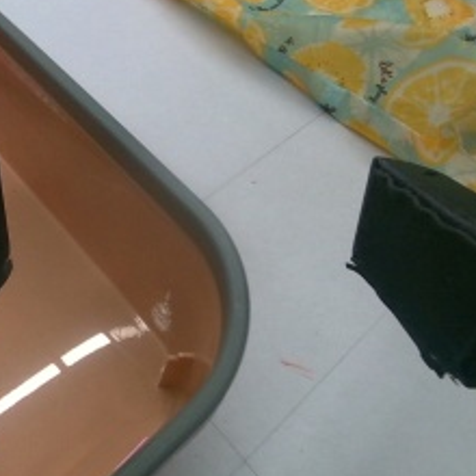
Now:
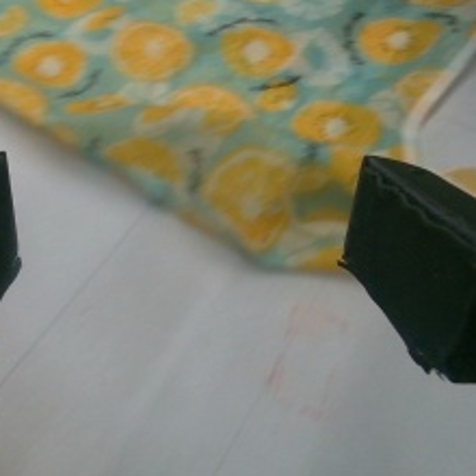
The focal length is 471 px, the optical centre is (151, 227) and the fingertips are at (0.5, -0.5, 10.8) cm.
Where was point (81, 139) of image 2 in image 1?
[273, 39]
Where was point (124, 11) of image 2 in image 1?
out of view
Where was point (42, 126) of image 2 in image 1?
[235, 26]
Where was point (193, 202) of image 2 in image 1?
[370, 111]
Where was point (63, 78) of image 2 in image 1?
out of view
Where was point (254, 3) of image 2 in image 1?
out of view
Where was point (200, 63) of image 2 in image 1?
[382, 6]
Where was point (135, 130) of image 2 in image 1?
[335, 33]
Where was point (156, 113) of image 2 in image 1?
[357, 22]
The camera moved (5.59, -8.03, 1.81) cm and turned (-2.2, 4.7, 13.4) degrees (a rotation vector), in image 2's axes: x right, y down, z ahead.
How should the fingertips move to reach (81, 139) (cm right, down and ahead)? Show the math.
Match in image 1: (273, 39)
Lens distortion: small
Corrected for the turn = (273, 39) rotated by (2.2, -4.7, -13.4) degrees = (186, 2)
Parallax in y = 2 − 139 = -137 px
Pixels from centre = 2 − 227 = -225 px
Depth = (focal length × move down − pixels from centre × move ahead) ÷ parallax = (471 × (-8.03) − (-225) × 1.81) ÷ (-137) = (-3782.13 − (-407.25)) ÷ (-137) = -3374.88 ÷ (-137) = 24.6 cm
Right of the camera = (x − centre x) × depth ÷ focal length = (81 − 151) × 24.6 ÷ 471 = -3.7 cm
Down from the camera = (y − centre y) × depth ÷ focal length = (139 − 227) × 24.6 ÷ 471 = -4.6 cm
Offset = (right, down, depth) − fingertips = (-3.7, -4.6, 24.6) − (0.5, -0.5, 10.8) = (-4.2, -4.1, 13.8) cm
Between the fingers? no
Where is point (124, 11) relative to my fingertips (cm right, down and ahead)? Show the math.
Match in image 1: out of view, so can't triangulate
Depth ≈ 30.7 cm
Right of the camera = (x − centre x) × depth ÷ focal length = (124 − 151) × 30.7 ÷ 471 = -1.8 cm
Down from the camera = (y − centre y) × depth ÷ focal length = (11 − 227) × 30.7 ÷ 471 = -14.1 cm
Offset = (right, down, depth) − fingertips = (-1.8, -14.1, 30.7) − (0.5, -0.5, 10.8) = (-2.3, -13.6, 19.9) cm
Between the fingers? no
